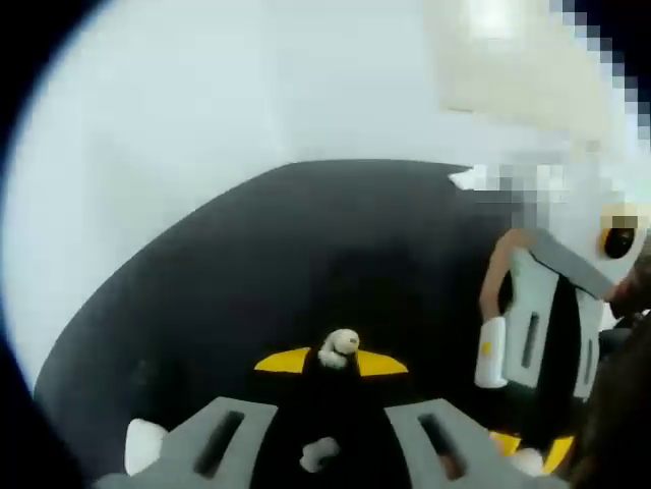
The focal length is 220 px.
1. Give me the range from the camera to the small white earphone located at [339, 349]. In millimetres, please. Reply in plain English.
The depth of the small white earphone located at [339, 349] is 112 mm.
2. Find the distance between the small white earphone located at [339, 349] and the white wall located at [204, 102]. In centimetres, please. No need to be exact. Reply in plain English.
The Euclidean distance from the small white earphone located at [339, 349] to the white wall located at [204, 102] measures 63 cm.
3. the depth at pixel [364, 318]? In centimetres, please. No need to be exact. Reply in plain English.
From the viewpoint of this photo, pixel [364, 318] is 15 cm away.
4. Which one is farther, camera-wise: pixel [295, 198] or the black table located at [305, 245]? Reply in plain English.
Between the black table located at [305, 245] and pixel [295, 198], the one that lies farther from the camera is pixel [295, 198].
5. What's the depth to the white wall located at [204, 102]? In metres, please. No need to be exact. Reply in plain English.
The distance from the camera to the white wall located at [204, 102] is 0.39 m.
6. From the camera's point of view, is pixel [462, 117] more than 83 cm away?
no
